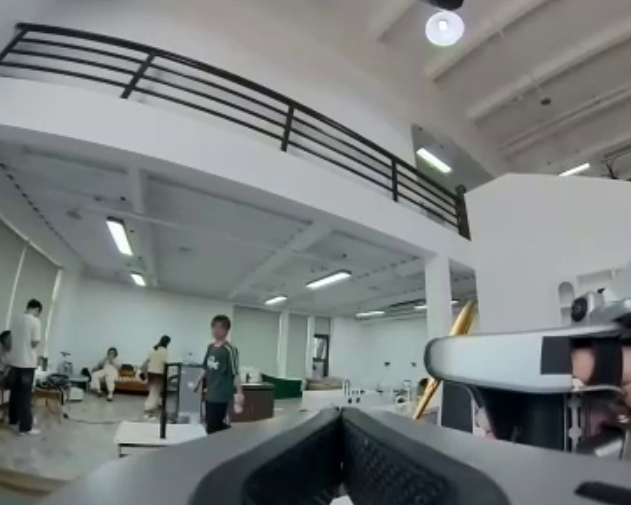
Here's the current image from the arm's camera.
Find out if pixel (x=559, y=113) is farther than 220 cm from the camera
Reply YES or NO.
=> YES
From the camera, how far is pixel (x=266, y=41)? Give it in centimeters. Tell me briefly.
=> From where the picture was taken, pixel (x=266, y=41) is about 310.4 cm away.
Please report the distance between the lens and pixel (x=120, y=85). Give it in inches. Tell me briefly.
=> The camera sees pixel (x=120, y=85) at a depth of 76.9 in.
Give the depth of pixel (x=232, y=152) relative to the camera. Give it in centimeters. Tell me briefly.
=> Relative to the camera, pixel (x=232, y=152) sits at a depth of 214.4 cm.
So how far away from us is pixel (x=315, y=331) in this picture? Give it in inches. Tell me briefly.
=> Measured from the camera, pixel (x=315, y=331) is 278.3 in away.
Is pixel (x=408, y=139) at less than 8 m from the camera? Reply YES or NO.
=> YES
